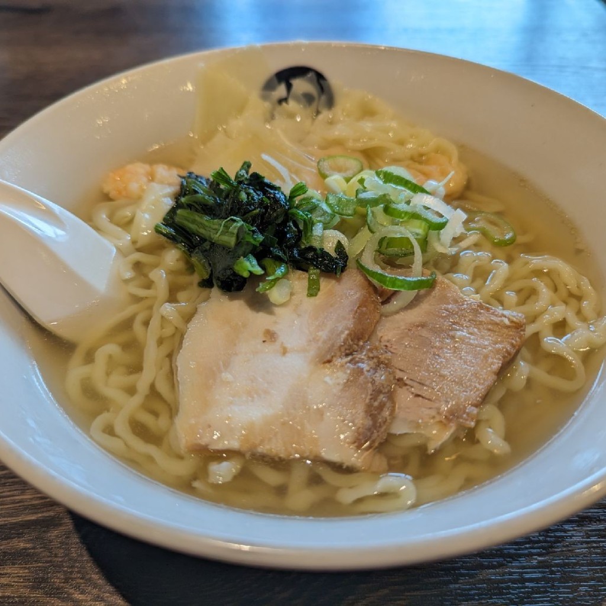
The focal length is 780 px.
Depth of the sliced green onion at (396, 279) from the viewer?
A) 13 centimetres
B) 27 centimetres
=> B) 27 centimetres
Estimate the true distance between the shrimp at (138, 179) and the chashu pork slice at (286, 376).
A) 12 centimetres
B) 8 centimetres
=> A) 12 centimetres
Is the shrimp at (138, 179) set back farther from the camera than the green leafy vegetable?
A) Yes
B) No
=> A) Yes
Is the chashu pork slice at (286, 376) in excess of 10 centimetres from the lens?
A) No
B) Yes
=> B) Yes
Depth to the point at (425, 216), please.
A) 28 centimetres
B) 44 centimetres
=> A) 28 centimetres
What's the z-distance of the point at (539, 355) from the camera?
A) 125 centimetres
B) 28 centimetres
C) 76 centimetres
D) 46 centimetres
=> B) 28 centimetres
